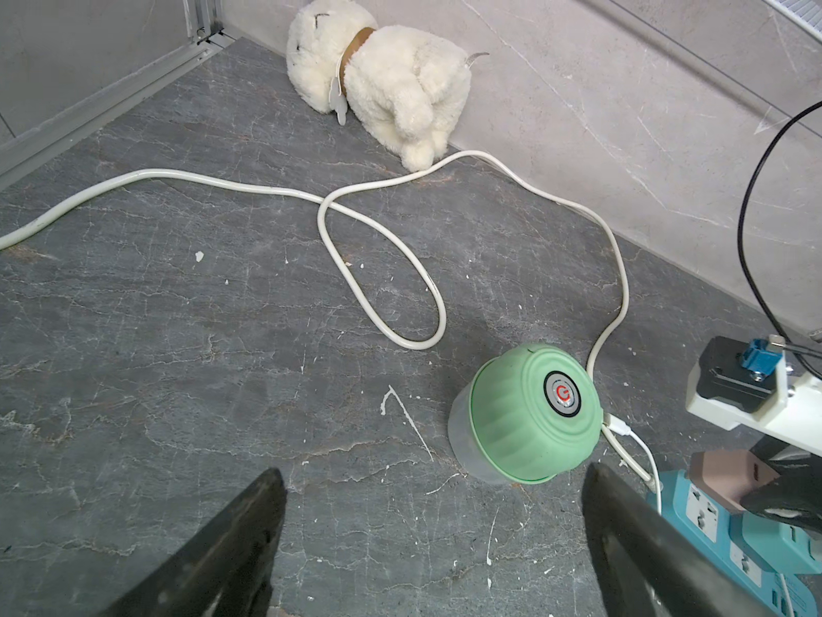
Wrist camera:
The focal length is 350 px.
Which side of the gripper, from the camera's view, would an incorrect description put the mint green grinder on, right or left? -> left
If a person has spotted the mint green grinder, is looking leftward in the picture the right advice for finding the teal power strip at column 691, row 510? -> no
If the teal power strip slid a bit leftward in the camera's view, would the room between it and the gripper become smaller or larger? -> smaller
